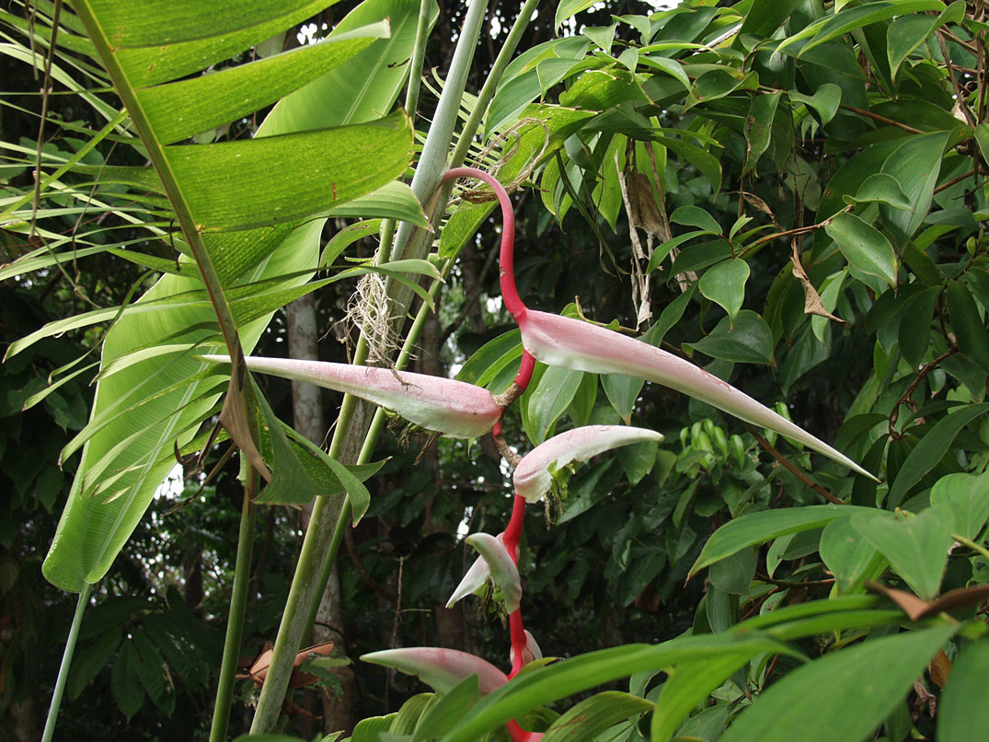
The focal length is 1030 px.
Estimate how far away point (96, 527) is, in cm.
75.6
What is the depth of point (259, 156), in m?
0.523
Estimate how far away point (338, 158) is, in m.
0.525
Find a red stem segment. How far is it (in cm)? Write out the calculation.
Location: (506, 237)
Edges: (475, 168), (523, 316)
Apparent size = √((523 - 475)² + (316 - 168)²) = 156 px
Actual size ≈ 8.8 cm
Distance from the camera = focal length × actual size / apparent size = 1030 × 8.8 / 156 = 58.1 cm
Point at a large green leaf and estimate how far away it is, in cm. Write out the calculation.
Location: (767, 528)
Edges: (690, 568), (872, 508)
Apparent size = √((872 - 690)² + (568 - 508)²) = 192 px
Actual size ≈ 9.4 cm
Distance from the camera = focal length × actual size / apparent size = 1030 × 9.4 / 192 = 50.4 cm
